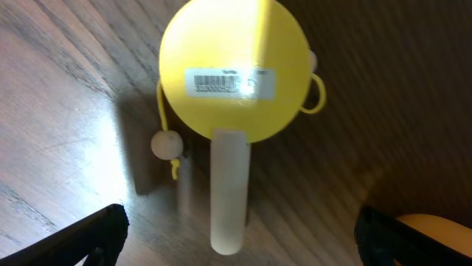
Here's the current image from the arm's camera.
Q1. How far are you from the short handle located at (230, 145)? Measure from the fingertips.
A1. 3.1 cm

